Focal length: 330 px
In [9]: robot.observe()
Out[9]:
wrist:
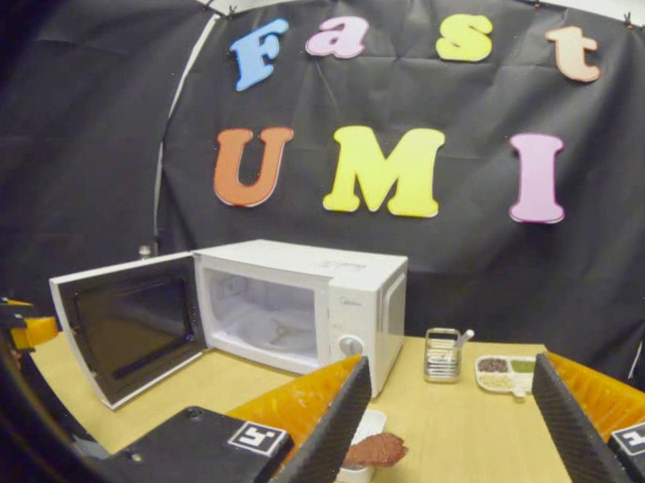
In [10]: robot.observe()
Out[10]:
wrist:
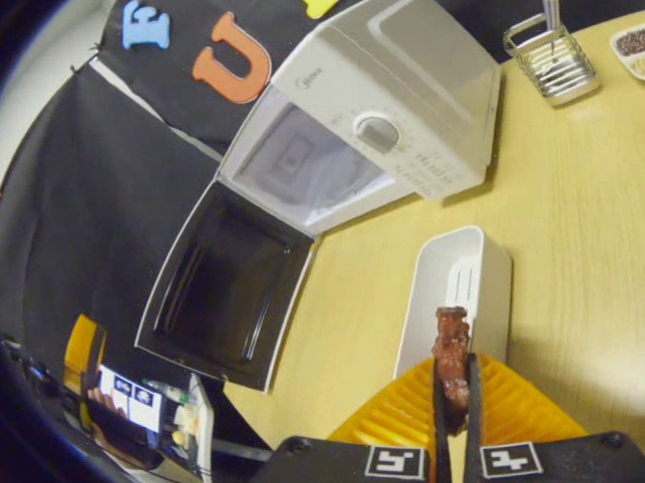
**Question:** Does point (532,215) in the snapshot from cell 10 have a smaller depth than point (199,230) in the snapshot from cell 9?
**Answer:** Yes.

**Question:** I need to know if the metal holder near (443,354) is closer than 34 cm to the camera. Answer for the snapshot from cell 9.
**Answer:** No.

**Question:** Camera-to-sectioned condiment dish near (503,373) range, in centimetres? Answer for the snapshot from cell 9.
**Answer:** About 57.0 cm.

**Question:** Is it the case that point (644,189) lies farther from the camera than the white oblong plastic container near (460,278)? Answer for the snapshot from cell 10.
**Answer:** No.

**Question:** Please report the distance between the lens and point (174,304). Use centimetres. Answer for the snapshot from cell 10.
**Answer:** About 49.6 cm.

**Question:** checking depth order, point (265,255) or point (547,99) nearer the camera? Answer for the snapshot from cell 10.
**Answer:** Point (547,99).

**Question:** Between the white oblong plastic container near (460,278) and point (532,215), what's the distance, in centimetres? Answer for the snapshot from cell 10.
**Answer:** About 9.2 cm.

